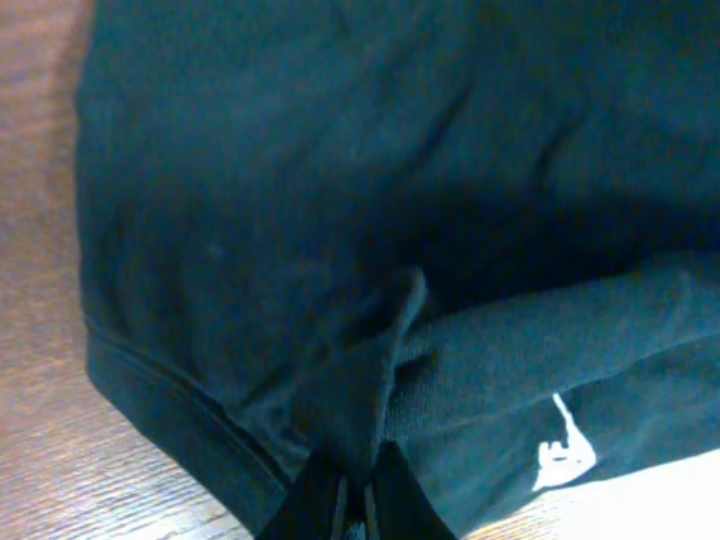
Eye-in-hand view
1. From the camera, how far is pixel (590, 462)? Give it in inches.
About 7.1 inches.
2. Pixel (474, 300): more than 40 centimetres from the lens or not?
no
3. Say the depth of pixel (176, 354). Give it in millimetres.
The depth is 168 millimetres.
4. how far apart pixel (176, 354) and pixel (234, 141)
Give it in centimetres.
~7.6 centimetres
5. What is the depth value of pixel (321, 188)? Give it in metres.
0.170 metres, roughly.
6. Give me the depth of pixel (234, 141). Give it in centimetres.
Its depth is about 16.6 centimetres.
